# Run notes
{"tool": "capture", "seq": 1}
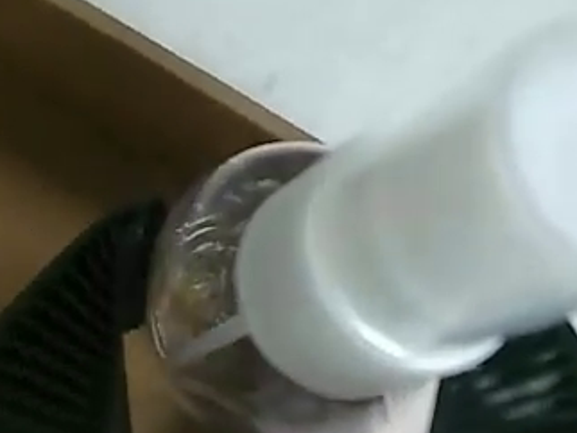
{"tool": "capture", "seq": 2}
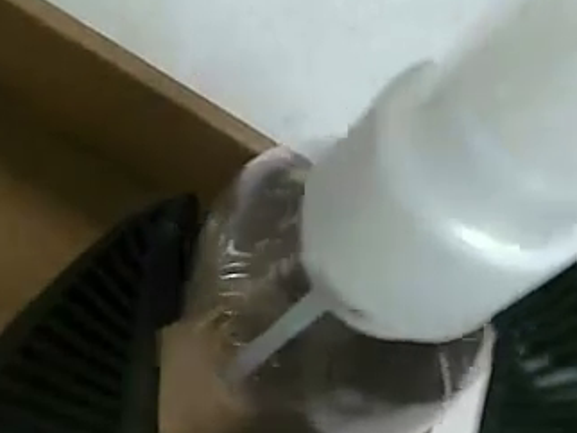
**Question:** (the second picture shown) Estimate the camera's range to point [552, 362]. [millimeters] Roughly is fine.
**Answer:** 98

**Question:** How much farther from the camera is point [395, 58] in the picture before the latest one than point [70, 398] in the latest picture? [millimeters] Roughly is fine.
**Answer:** 126

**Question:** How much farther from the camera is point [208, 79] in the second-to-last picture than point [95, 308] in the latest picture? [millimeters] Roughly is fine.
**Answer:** 53

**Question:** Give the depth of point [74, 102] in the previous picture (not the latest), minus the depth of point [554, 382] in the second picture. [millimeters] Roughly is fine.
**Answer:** 97

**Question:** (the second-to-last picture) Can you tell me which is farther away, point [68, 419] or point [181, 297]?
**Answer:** point [181, 297]

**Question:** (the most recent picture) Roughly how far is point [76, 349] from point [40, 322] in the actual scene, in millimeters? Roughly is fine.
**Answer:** 6

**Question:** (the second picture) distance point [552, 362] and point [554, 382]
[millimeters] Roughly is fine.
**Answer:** 3

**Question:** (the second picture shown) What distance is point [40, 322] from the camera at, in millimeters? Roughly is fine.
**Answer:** 102

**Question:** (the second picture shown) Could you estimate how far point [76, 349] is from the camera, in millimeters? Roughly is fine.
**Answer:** 101

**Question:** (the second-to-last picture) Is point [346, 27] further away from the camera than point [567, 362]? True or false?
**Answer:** true

